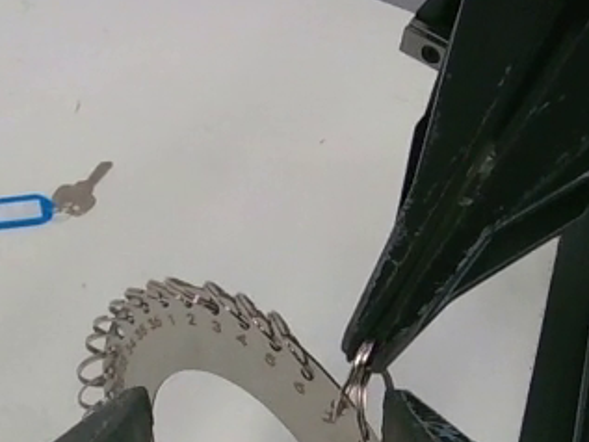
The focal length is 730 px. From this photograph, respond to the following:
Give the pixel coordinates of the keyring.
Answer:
[233, 355]

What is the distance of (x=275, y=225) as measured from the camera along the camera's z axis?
47.3 cm

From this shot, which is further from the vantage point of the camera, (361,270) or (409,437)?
(361,270)

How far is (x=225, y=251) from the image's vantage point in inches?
17.70

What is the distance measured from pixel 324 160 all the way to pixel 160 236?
0.457 feet

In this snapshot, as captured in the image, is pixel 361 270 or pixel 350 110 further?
pixel 350 110

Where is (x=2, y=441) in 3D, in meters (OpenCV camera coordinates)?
(-0.141, 0.105, 0.336)

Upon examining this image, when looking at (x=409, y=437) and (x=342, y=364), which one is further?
(x=342, y=364)

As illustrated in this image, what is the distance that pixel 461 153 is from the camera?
15.8 cm

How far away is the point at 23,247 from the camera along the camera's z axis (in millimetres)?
422

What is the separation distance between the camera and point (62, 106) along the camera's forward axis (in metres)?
0.51

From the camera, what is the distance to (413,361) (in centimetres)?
41.9

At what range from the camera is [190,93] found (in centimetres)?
55.1

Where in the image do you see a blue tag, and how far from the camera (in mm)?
[12, 210], 439 mm

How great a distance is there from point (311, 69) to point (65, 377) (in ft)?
1.09

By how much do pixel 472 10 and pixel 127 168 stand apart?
0.36m

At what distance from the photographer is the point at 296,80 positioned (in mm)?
587

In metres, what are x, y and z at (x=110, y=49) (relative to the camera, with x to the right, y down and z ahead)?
(-0.140, -0.129, 0.571)
